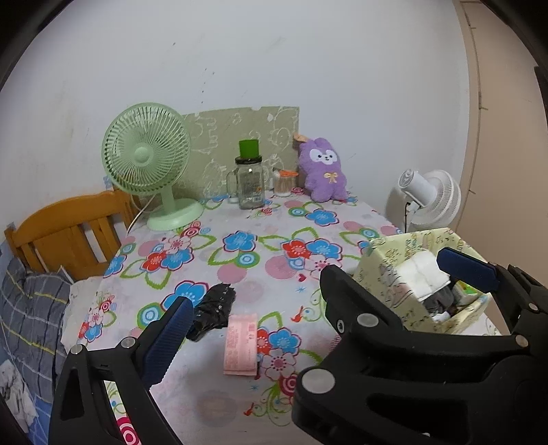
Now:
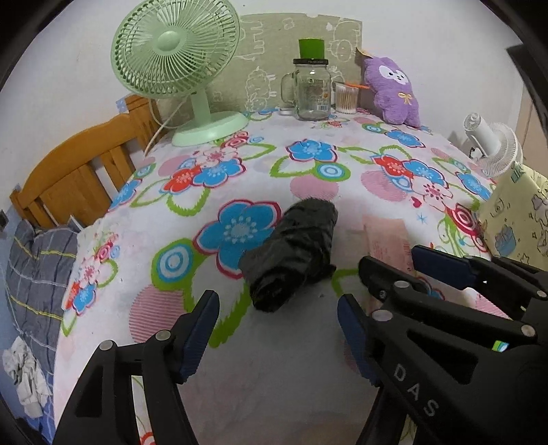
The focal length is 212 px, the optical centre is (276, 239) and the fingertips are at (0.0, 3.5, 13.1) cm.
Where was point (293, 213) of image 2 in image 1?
[210, 292]
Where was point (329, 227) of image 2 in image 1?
[225, 301]
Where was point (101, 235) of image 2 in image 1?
[101, 294]
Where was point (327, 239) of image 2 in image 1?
[225, 307]
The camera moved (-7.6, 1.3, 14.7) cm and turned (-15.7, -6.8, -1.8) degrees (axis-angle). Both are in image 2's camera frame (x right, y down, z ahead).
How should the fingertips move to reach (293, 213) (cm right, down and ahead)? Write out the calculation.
Same point in image 1: (210, 292)
Lens distortion: too large to triangulate
Estimated depth ~ 16.7 cm
Right of the camera = (x - centre x) * depth / focal length = (293 - 276) * 16.7 / 212 = 1.3 cm
Down from the camera = (y - centre y) * depth / focal length = (213 - 239) * 16.7 / 212 = -2.0 cm
Offset = (right, down, depth) - fingertips = (1.3, -2.0, 16.7) - (0.0, 3.5, 13.1) = (1.3, -5.5, 3.6) cm
Between the fingers? no
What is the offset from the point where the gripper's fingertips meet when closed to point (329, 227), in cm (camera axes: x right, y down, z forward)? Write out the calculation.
Same point in image 1: (225, 301)
Lens distortion: small
Corrected for the turn = (225, 301) rotated by (15.7, 6.8, 1.8) degrees = (252, 239)
Disparity in x = 252 - 329 = -77 px
Pixels from centre = 252 - 276 = -24 px
Depth = (focal length * move right - pixels from centre * move ahead) / disparity = (212 * (-7.6) - (-24) * 14.7) / (-77) = (-1611.2 - (-352.8)) / (-77) = -1258.4 / (-77) = 16.3 cm
Right of the camera = (x - centre x) * depth / focal length = (329 - 276) * 16.3 / 212 = 4.1 cm
Down from the camera = (y - centre y) * depth / focal length = (227 - 239) * 16.3 / 212 = -0.9 cm
Offset = (right, down, depth) - fingertips = (4.1, -0.9, 16.3) - (0.0, 3.5, 13.1) = (4.1, -4.4, 3.2) cm
Between the fingers? no
